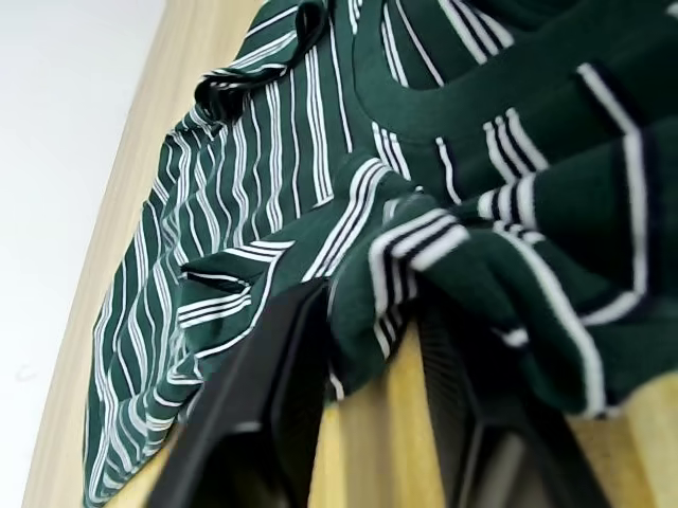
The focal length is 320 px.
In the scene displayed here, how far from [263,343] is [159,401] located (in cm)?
14.8

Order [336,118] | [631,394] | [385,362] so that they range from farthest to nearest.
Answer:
[336,118]
[385,362]
[631,394]

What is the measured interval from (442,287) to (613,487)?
0.054 m

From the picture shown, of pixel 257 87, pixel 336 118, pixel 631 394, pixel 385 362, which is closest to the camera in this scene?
pixel 631 394

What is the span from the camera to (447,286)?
67 millimetres

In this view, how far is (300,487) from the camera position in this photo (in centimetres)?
6.4

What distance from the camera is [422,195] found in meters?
0.096

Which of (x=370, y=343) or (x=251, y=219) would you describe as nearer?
(x=370, y=343)

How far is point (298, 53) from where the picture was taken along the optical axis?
0.194 m

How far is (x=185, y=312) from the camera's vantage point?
174 millimetres

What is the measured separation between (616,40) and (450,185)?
0.052 m

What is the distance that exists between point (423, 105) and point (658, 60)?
0.204ft

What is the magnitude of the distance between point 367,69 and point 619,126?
0.107 m

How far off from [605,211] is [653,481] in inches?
2.23

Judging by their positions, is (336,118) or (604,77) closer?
(604,77)

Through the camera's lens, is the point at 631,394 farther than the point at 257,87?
No

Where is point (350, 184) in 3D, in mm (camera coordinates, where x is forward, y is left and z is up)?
(124, -1, 35)

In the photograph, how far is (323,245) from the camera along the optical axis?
12.5 cm

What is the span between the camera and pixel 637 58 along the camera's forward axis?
7.4cm

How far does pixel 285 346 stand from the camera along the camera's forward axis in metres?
0.063

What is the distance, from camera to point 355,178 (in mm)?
122

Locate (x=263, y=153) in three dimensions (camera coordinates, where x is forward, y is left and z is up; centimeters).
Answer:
(19.1, 5.0, 7.2)

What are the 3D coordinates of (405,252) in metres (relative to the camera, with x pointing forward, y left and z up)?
(0.066, -0.012, 0.005)
